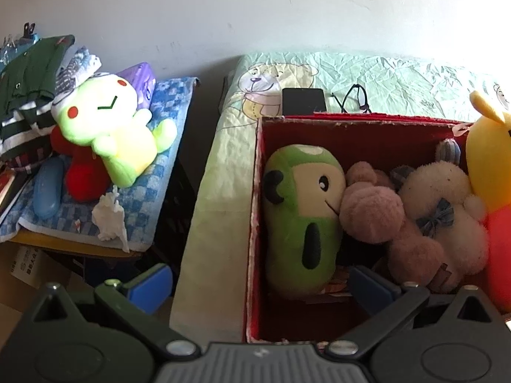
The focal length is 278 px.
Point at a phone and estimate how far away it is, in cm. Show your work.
Position in the image: (304, 100)
Edge pixels: (281, 101), (325, 101)
Size in pixels = 325 - 281 = 44 px
Real size ≈ 7.2 cm
Distance from the camera = focal length * real size / size in pixels = 278 * 7.2 / 44 = 45.5 cm
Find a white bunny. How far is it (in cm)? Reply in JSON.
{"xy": [441, 194], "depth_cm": 20.0}
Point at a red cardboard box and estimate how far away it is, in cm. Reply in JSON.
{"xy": [255, 213], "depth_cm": 18.5}
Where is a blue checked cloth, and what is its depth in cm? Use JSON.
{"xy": [166, 161], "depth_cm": 42.2}
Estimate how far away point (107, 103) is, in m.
0.327
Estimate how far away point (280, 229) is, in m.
0.202
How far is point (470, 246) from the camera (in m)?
0.165
